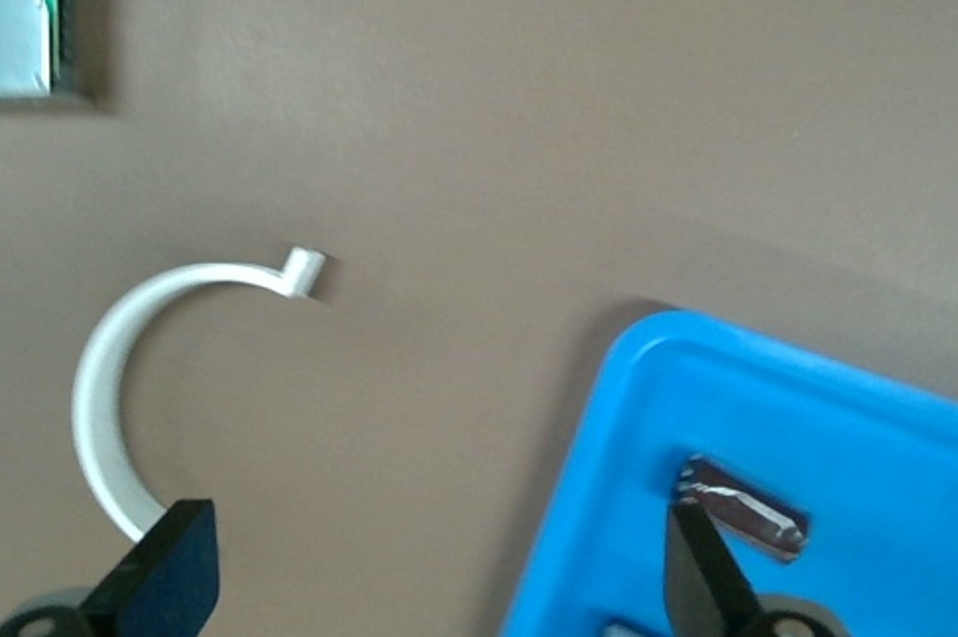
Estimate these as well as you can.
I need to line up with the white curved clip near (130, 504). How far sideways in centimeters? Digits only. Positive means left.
+18.4
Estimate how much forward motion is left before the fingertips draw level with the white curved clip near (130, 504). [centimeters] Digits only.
23.8
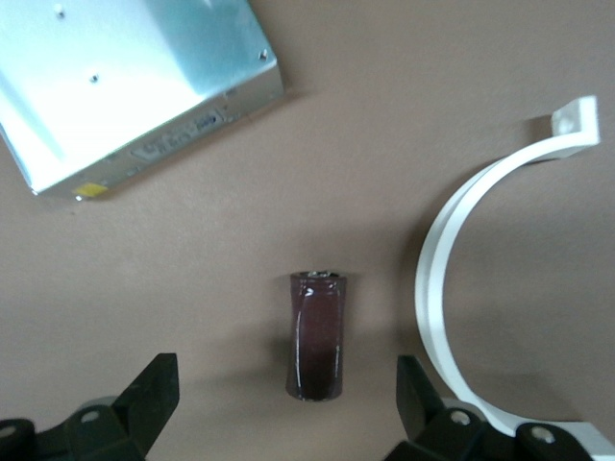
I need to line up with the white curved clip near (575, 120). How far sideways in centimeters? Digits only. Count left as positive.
-14.4
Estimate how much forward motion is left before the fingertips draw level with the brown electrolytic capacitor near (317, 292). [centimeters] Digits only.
2.3
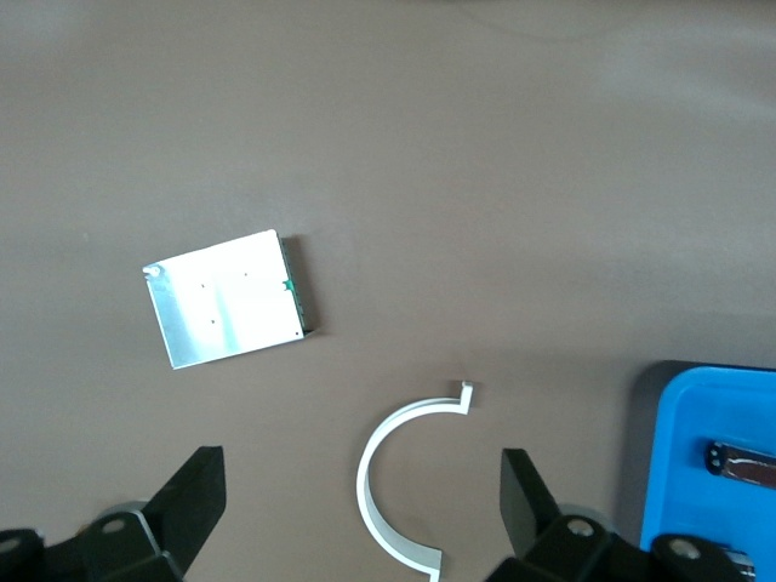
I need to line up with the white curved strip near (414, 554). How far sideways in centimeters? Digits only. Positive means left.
-3.1
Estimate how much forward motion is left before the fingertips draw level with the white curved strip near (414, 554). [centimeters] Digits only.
26.3
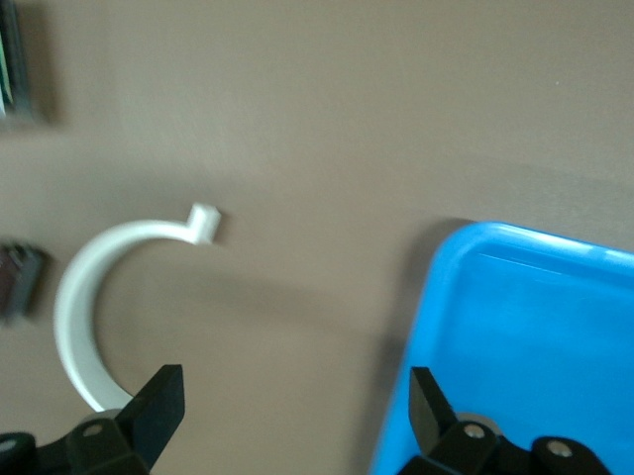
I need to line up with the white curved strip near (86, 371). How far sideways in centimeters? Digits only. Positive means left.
+17.3
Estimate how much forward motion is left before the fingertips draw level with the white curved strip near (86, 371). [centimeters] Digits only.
12.9
